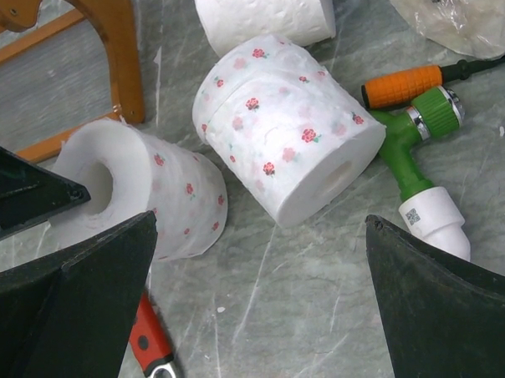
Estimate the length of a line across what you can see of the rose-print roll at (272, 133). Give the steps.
True size ≈ 10.1 cm
Edge pixels: (234, 172), (331, 76)
Size in pixels = √((331 - 234)² + (172 - 76)²) = 136 px
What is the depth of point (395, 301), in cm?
11.1
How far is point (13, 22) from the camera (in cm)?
29.3
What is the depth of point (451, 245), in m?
0.249
